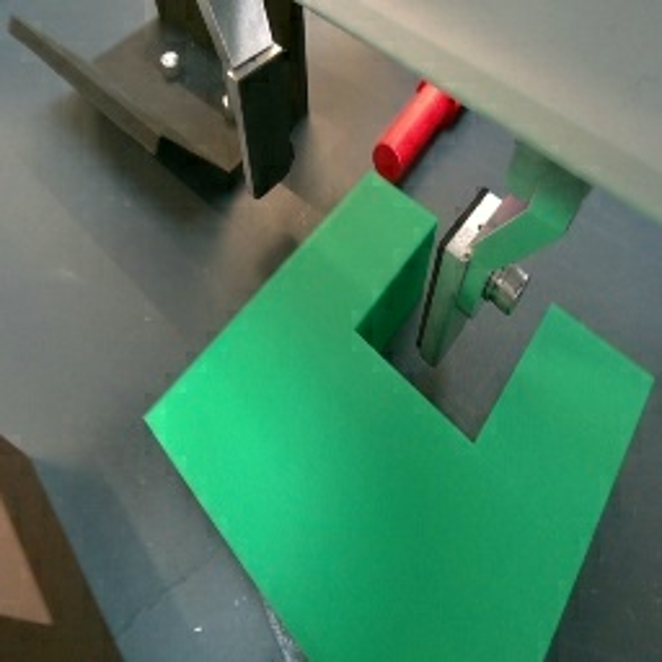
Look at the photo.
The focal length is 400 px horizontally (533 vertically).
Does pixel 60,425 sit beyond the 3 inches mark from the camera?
Yes.
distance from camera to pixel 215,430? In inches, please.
4.3 inches.
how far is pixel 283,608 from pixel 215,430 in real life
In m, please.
0.038 metres.
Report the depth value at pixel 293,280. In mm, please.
128 millimetres.
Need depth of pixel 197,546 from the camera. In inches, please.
4.9 inches.
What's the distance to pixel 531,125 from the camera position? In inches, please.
2.6 inches.
